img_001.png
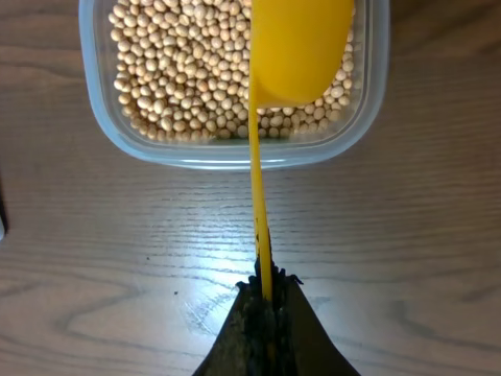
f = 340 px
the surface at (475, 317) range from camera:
10.1 inches
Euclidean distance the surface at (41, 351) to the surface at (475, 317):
15.8 inches
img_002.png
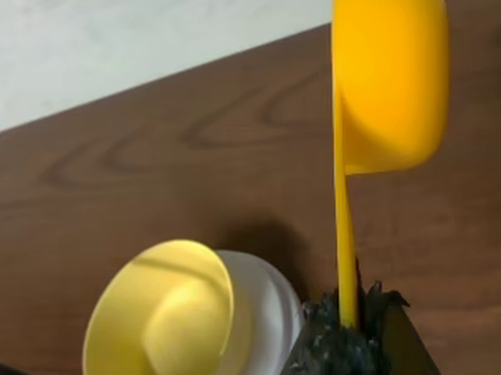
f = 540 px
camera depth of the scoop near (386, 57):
4.0 inches
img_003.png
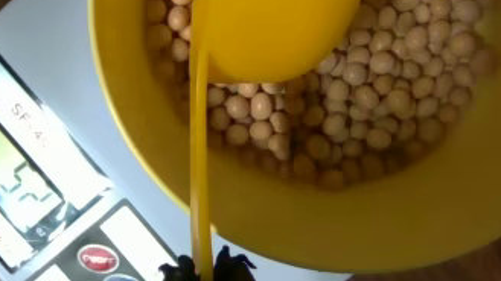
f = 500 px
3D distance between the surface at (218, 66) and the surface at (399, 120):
2.6 inches
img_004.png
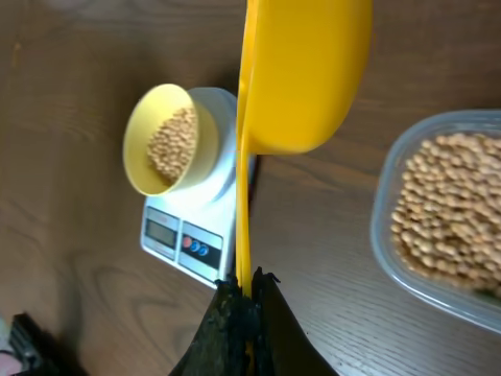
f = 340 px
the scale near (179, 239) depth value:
16.1 inches
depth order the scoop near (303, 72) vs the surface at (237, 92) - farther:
the surface at (237, 92)
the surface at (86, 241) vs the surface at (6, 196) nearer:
the surface at (86, 241)
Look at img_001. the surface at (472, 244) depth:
9.6 inches
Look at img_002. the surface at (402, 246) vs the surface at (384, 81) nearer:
the surface at (384, 81)
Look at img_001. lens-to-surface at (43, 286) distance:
12.8 inches
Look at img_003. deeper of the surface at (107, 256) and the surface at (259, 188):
the surface at (107, 256)
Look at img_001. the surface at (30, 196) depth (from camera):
11.9 inches
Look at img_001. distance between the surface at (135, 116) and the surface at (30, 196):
6.6 inches
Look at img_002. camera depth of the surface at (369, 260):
16.0 inches
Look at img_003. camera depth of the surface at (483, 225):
4.7 inches
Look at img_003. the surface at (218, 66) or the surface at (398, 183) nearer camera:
the surface at (218, 66)
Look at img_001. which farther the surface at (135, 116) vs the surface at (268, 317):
the surface at (135, 116)
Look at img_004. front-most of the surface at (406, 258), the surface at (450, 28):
the surface at (406, 258)
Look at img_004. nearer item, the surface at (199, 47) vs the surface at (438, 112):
the surface at (438, 112)
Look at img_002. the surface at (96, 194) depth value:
24.2 inches
